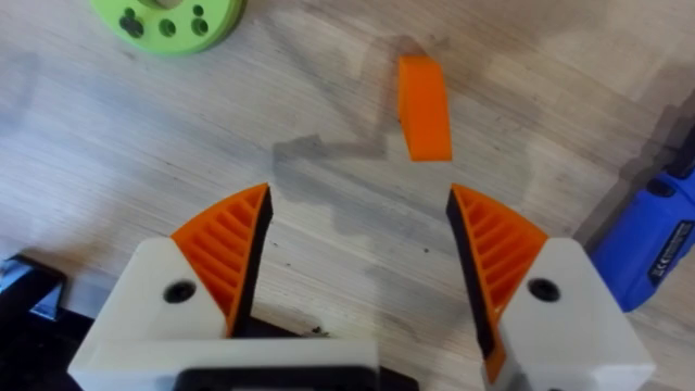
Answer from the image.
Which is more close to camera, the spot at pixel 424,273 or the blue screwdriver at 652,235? the blue screwdriver at 652,235
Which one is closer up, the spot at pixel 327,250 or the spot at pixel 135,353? the spot at pixel 135,353
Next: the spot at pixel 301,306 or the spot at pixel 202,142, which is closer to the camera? the spot at pixel 202,142
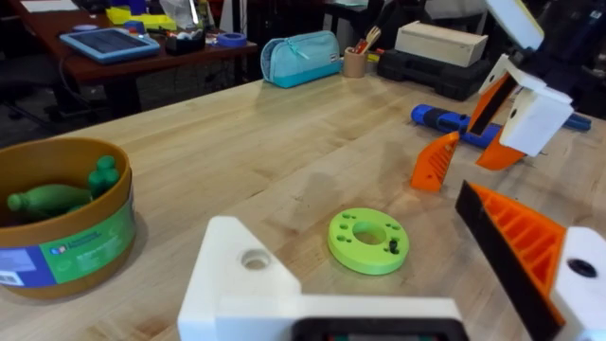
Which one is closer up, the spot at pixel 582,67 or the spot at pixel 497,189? the spot at pixel 582,67
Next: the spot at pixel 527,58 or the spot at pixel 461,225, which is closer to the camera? the spot at pixel 527,58
